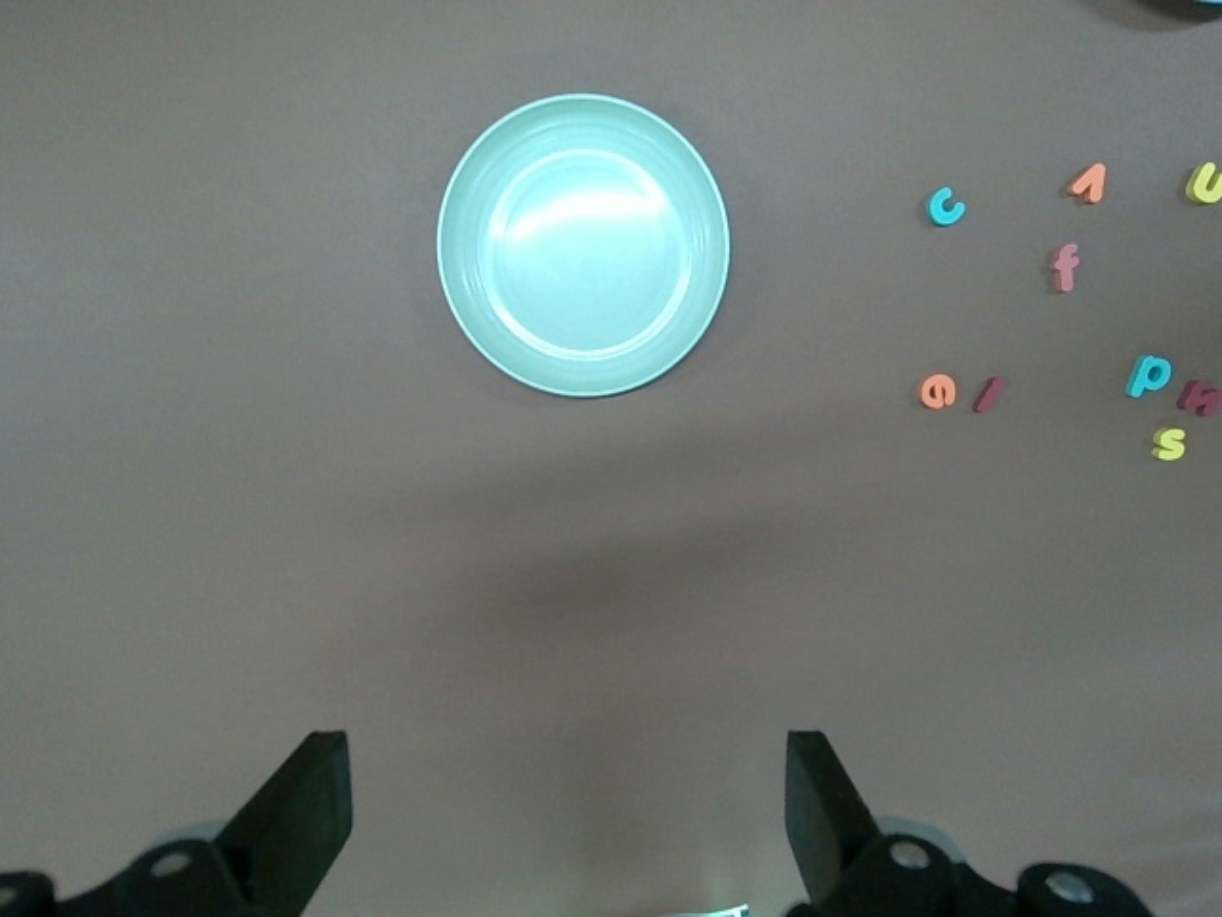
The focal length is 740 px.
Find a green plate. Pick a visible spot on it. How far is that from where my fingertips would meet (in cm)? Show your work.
Where the fingertips would meet: at (570, 746), depth ~ 16.4 cm
Green plate: at (583, 230), depth ~ 51.3 cm
Forward = object depth - fingertip depth = 51.3 - 16.4 = 34.9 cm
Right of the fingertips ~ -1.3 cm
Down from the fingertips ~ -22.6 cm
Distance = sqrt(forward**2 + right**2 + down**2) = sqrt(34.9**2 + (-1.3)**2 + (-22.6)**2) = 41.6 cm
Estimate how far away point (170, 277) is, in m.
0.52
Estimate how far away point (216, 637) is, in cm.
57.8
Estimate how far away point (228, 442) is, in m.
0.54
